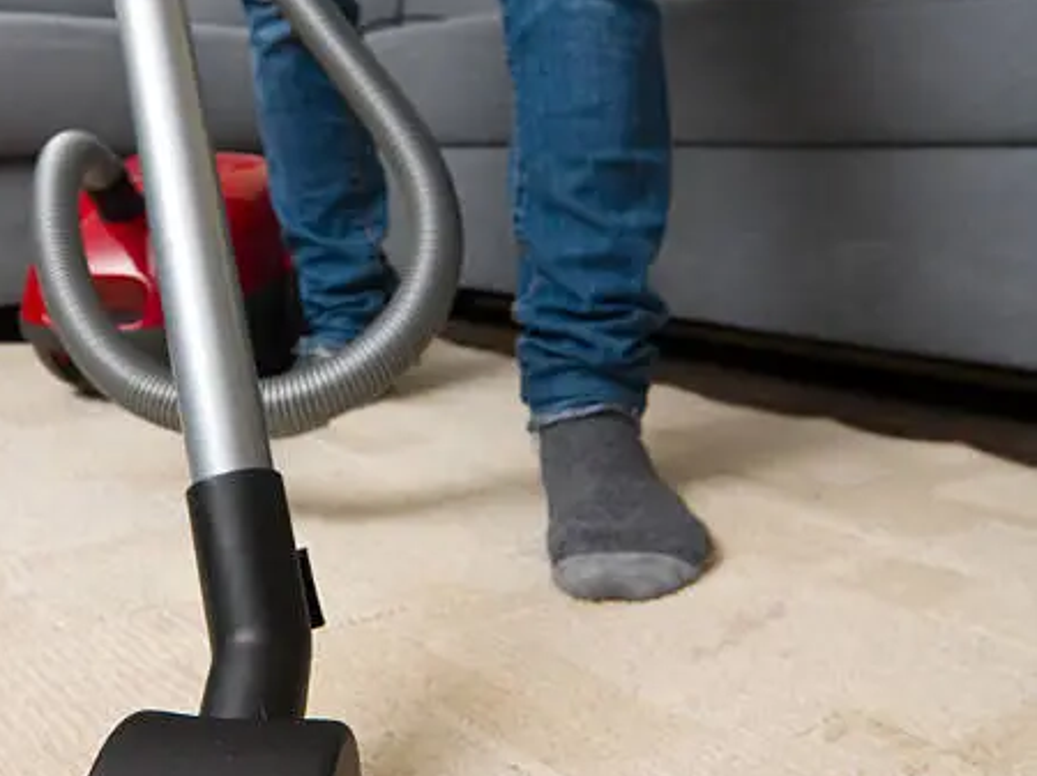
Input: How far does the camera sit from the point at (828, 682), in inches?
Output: 42.7 inches
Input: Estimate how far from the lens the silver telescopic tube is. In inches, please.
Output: 40.4 inches
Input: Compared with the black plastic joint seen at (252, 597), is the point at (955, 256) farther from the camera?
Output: yes
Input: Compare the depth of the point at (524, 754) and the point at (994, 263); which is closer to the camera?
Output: the point at (524, 754)
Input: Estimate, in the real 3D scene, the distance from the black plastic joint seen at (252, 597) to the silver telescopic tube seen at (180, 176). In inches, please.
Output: 9.0 inches
